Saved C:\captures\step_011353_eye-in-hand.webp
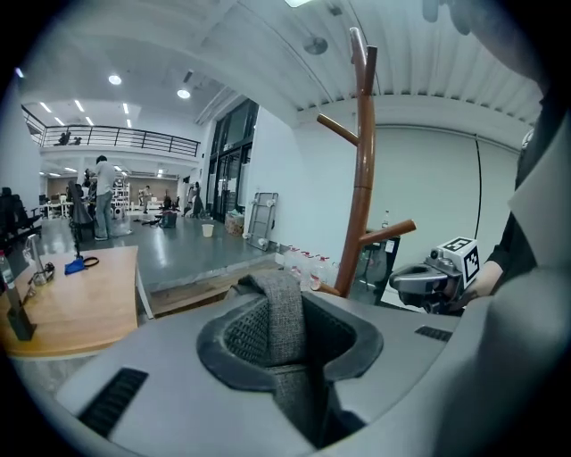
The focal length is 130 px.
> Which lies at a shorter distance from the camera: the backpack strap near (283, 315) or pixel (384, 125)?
backpack strap near (283, 315)
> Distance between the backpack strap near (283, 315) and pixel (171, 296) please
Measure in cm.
168
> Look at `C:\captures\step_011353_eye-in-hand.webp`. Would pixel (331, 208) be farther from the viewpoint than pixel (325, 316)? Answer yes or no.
Yes
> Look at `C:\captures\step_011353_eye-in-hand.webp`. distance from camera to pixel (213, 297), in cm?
125
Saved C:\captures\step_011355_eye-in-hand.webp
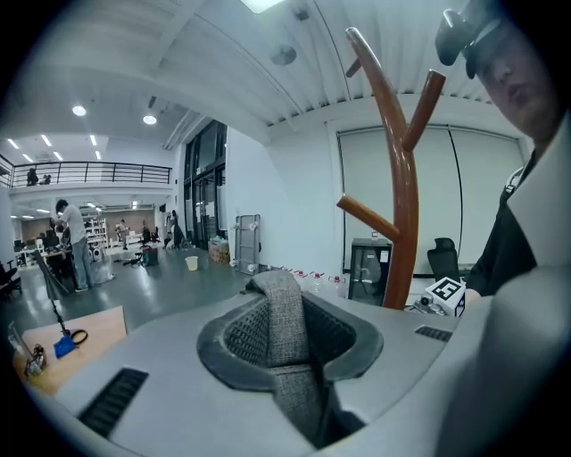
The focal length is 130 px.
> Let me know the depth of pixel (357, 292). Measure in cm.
120
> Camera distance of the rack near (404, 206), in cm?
12
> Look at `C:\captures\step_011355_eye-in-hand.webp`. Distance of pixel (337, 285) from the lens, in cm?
165
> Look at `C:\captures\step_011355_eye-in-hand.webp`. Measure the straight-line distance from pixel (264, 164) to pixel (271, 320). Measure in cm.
252
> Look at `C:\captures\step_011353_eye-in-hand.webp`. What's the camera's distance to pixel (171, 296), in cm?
106
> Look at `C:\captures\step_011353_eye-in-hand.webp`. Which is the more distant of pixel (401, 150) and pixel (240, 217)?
pixel (240, 217)
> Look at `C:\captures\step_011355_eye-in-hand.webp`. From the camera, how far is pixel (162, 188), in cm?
410
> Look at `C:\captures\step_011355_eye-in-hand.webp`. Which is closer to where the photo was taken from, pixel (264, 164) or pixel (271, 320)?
pixel (271, 320)
